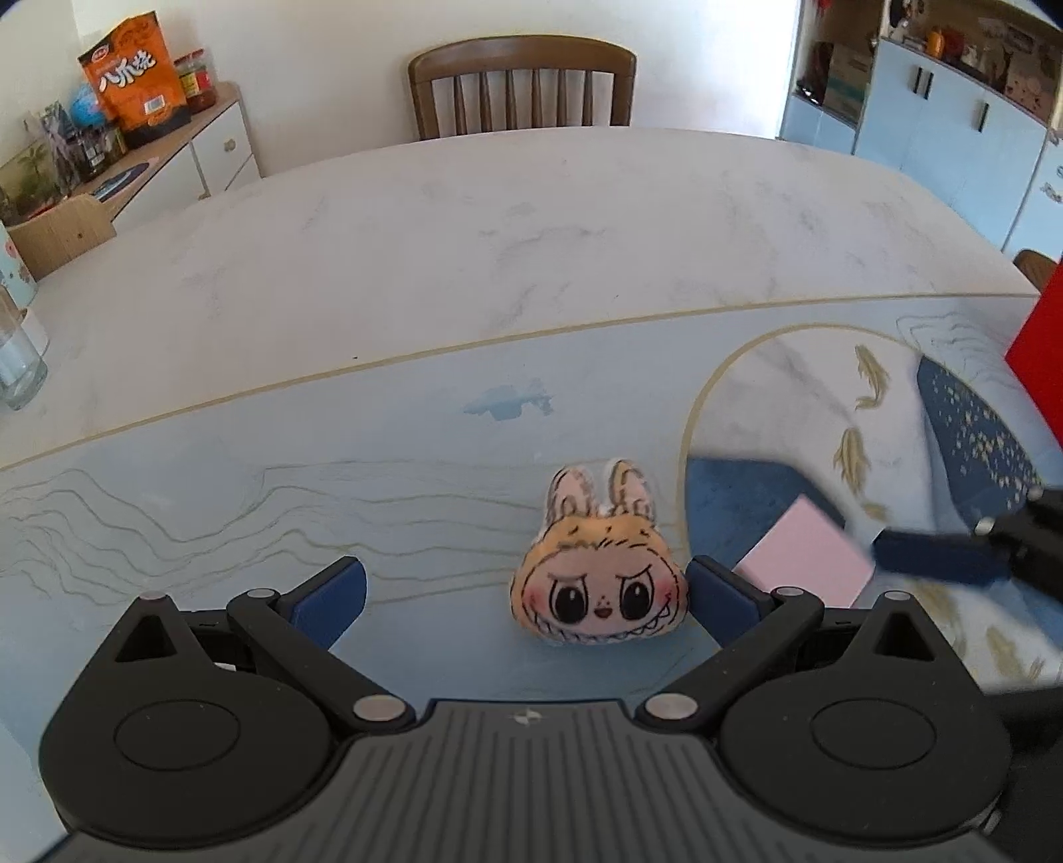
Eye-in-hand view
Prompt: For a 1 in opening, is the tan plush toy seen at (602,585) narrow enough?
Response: no

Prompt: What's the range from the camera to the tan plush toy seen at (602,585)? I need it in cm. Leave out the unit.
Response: 12.6

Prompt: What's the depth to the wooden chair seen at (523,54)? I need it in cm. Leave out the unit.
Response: 76.6

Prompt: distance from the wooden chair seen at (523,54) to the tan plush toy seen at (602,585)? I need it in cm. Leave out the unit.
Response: 102.8

